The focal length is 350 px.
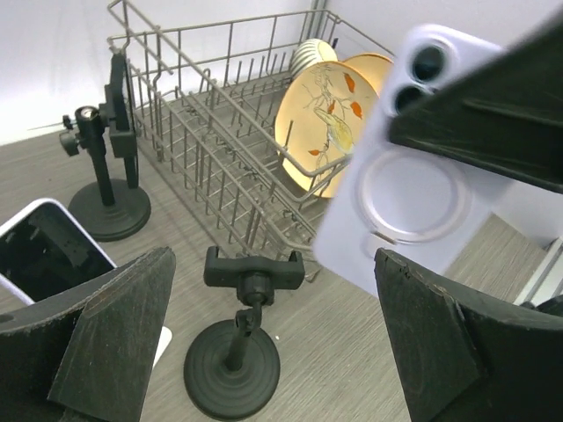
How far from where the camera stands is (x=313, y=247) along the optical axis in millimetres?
232

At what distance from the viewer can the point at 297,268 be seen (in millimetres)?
267

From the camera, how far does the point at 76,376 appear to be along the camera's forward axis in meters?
0.08

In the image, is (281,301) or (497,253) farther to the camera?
(497,253)

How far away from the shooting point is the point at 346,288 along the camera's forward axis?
1.663 ft

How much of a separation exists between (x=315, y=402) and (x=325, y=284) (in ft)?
0.52

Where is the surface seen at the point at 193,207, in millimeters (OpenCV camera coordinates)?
(-140, -9, 548)

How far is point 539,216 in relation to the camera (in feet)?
2.22

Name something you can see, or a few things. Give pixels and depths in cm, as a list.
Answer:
- phone stand (244, 345): 34.1 cm

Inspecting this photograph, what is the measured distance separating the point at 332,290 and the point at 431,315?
41.5cm

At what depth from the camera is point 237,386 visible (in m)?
0.38

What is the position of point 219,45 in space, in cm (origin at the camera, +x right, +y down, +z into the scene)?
(-13.7, -36.7, 75.0)

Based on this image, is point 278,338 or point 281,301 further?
point 281,301

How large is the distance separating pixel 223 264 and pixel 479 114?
0.19 m

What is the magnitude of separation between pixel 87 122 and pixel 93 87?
0.32 m

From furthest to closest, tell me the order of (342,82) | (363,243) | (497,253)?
(497,253), (342,82), (363,243)

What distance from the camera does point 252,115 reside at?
72.2 cm

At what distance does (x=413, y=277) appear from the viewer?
0.352ft
